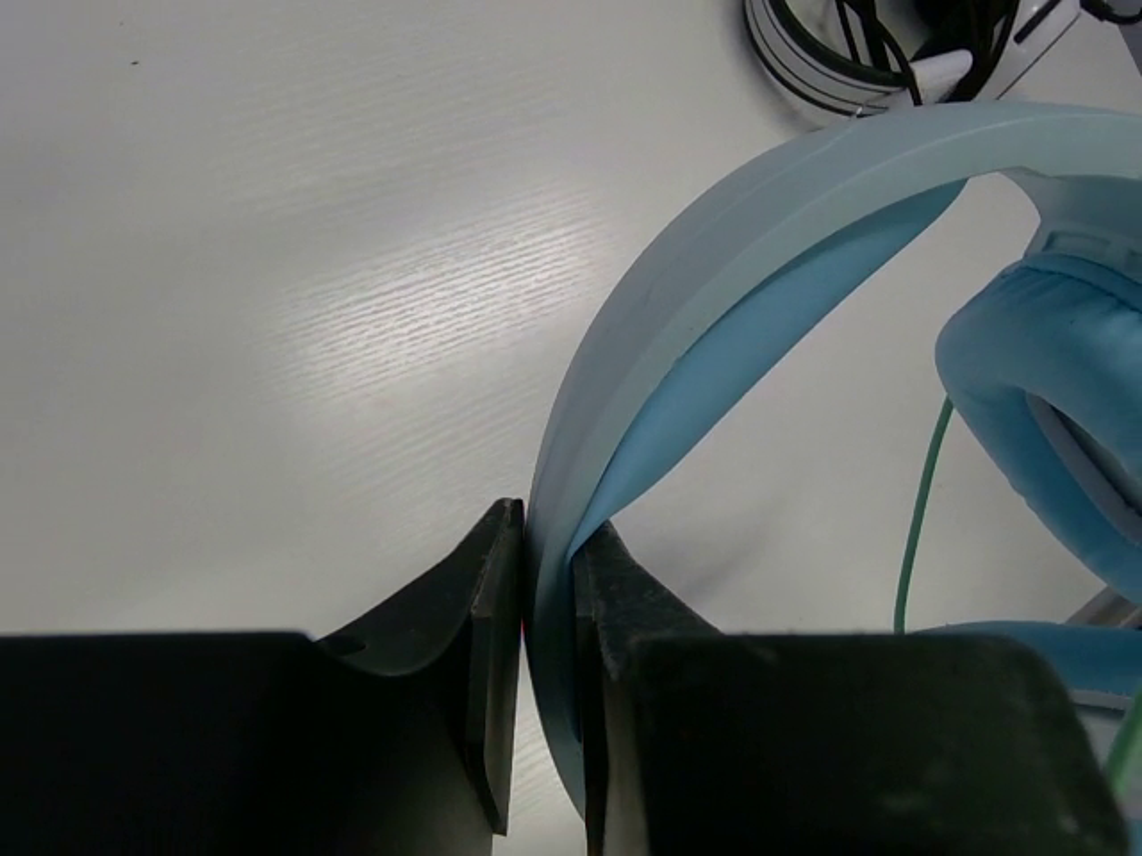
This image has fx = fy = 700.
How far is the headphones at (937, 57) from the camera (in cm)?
36.8
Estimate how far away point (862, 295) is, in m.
0.403
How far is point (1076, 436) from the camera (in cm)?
15.9
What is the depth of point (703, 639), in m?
0.034
